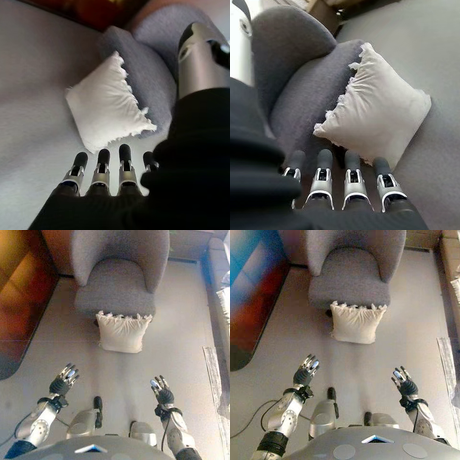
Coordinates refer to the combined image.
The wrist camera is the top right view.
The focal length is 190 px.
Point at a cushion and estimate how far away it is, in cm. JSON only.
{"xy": [376, 115], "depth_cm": 73.5}
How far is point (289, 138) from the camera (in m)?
0.838
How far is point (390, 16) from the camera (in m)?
1.625
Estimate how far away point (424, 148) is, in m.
0.826
